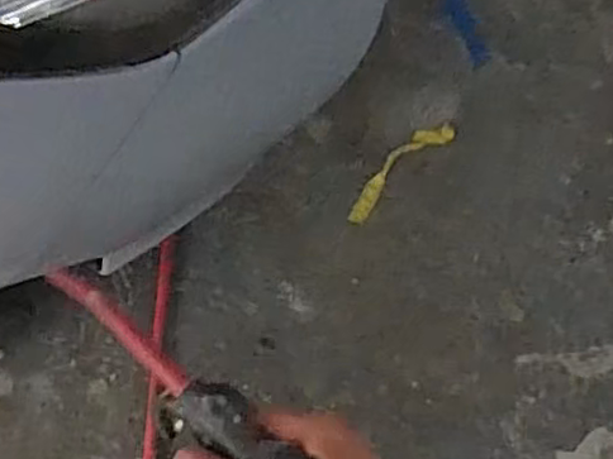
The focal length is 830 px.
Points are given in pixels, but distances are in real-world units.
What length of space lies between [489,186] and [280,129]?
527 mm

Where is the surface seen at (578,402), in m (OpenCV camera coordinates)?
(0.351, 0.230, 1.124)

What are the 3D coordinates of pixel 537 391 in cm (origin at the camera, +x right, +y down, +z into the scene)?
(29.7, 21.4, 111.4)

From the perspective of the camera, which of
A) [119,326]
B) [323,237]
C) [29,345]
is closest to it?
[119,326]

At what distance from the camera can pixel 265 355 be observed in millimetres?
1056

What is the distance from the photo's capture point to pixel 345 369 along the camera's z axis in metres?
1.077

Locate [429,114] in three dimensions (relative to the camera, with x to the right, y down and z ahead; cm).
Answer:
(16.1, -15.1, 117.1)

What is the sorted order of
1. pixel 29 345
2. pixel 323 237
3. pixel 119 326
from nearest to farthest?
1. pixel 119 326
2. pixel 29 345
3. pixel 323 237

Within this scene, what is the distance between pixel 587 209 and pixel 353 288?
1.073ft

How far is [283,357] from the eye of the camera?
41.78 inches

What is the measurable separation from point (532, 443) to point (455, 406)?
0.110m

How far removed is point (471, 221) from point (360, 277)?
167 millimetres

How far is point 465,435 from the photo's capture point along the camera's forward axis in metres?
1.092

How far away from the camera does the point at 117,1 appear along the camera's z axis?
37.8cm

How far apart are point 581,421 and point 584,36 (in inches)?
20.16

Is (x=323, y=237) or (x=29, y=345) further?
(x=323, y=237)

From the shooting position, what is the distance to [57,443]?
3.206 feet

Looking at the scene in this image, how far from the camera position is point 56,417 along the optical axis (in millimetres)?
980

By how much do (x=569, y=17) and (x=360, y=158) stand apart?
1.127 ft

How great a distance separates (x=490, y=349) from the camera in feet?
3.656

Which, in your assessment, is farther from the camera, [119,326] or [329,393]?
[329,393]

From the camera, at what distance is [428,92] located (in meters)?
1.177
